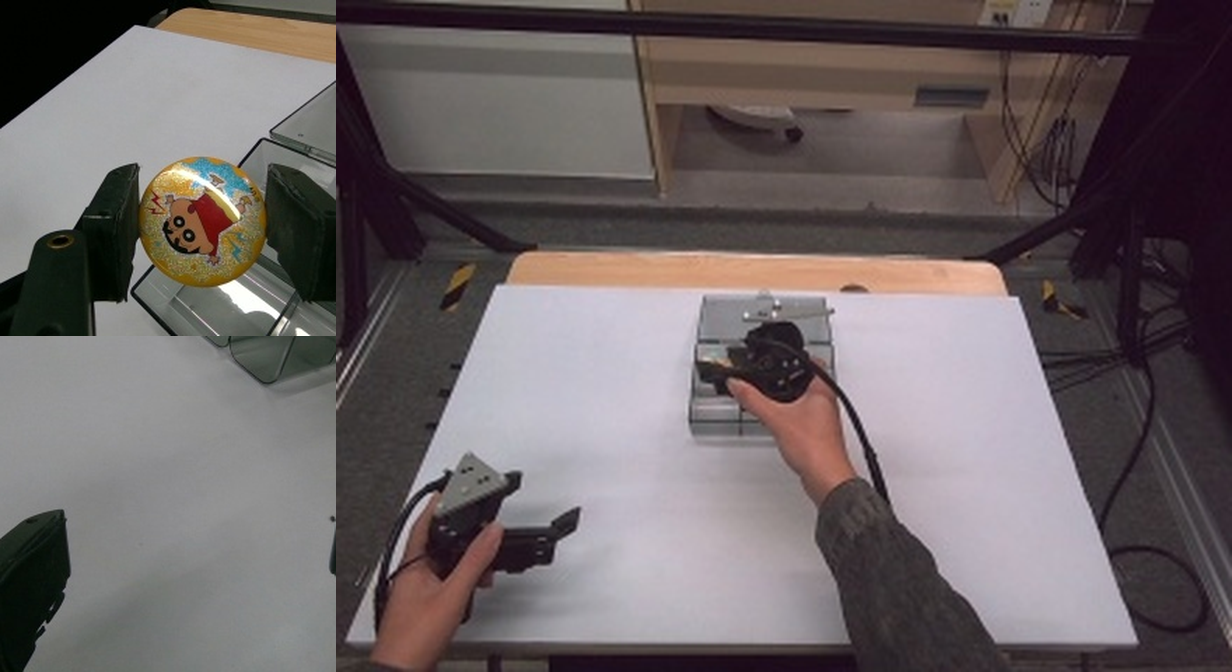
the spot at pixel (328, 296)-the spot at pixel (163, 183) closer to camera ... the spot at pixel (328, 296)
d(the round glittery badge @ (202, 221), the spot at pixel (34, 116)) ... 14.0 in
viewer distance to the round glittery badge @ (202, 221) ... 3.5 in
the spot at pixel (153, 154) depth value ... 11.0 in
greater camera distance (the spot at pixel (313, 197), the spot at pixel (318, 321)) ... the spot at pixel (318, 321)
